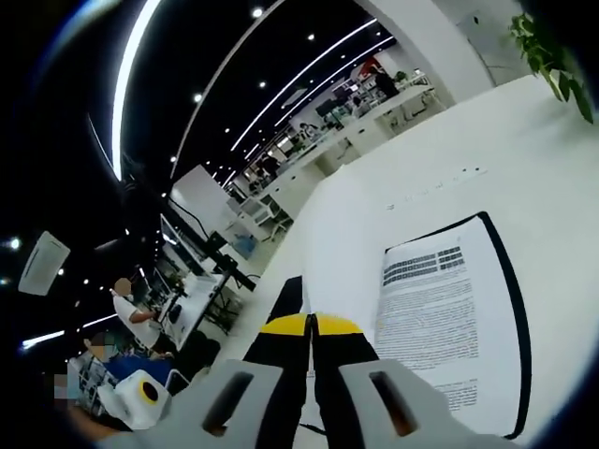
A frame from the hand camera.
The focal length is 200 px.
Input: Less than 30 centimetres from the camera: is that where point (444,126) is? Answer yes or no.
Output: no
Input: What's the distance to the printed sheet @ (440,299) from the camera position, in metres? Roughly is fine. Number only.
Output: 0.19
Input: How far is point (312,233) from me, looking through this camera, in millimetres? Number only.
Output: 659
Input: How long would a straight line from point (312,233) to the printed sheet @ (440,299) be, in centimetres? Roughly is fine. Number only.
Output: 50
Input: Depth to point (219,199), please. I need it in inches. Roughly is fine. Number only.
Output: 178
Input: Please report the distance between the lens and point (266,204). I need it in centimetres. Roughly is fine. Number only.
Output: 327
